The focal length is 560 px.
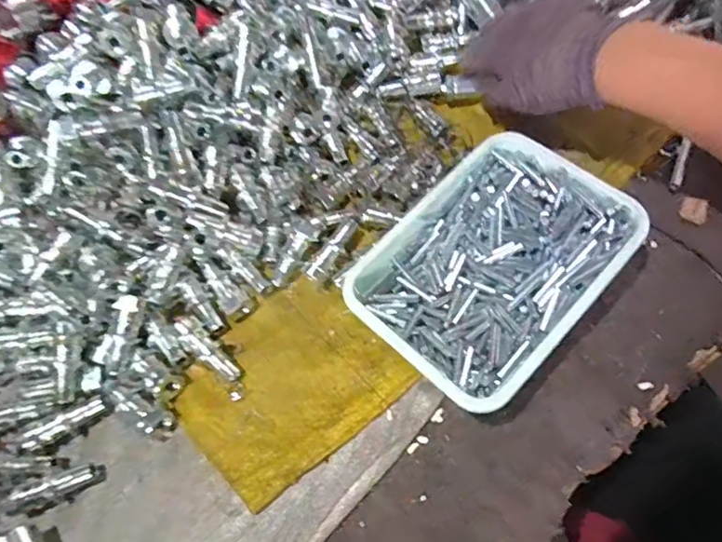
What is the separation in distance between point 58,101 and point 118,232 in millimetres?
110

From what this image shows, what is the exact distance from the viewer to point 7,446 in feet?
1.227

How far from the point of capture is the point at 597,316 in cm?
36.2

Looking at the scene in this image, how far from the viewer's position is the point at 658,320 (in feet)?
1.174

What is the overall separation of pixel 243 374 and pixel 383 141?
20.4 centimetres

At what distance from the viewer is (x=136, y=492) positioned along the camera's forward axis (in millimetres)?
363

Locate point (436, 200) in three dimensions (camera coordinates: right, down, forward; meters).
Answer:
(0.052, -0.048, 0.384)

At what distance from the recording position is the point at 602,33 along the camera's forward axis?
0.341 meters

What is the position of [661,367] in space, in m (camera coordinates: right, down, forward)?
(0.190, 0.061, 0.344)

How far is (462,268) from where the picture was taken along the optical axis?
1.232 ft

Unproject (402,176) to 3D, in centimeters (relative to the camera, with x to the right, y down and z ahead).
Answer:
(3.1, -7.1, 42.1)

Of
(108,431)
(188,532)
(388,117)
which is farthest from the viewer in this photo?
(388,117)

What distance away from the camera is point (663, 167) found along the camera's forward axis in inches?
15.89

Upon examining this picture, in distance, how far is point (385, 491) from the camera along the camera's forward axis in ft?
1.106

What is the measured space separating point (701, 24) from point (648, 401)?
1.009ft

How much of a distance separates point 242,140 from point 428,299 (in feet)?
0.629

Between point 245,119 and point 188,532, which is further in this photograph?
point 245,119

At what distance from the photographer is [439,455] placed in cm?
34.0

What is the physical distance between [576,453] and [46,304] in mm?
345

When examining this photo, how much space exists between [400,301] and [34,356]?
0.249 metres

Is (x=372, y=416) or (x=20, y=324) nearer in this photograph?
(x=372, y=416)

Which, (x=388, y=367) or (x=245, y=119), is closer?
(x=388, y=367)

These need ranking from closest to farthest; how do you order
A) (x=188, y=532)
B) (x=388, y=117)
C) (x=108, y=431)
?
(x=188, y=532)
(x=108, y=431)
(x=388, y=117)
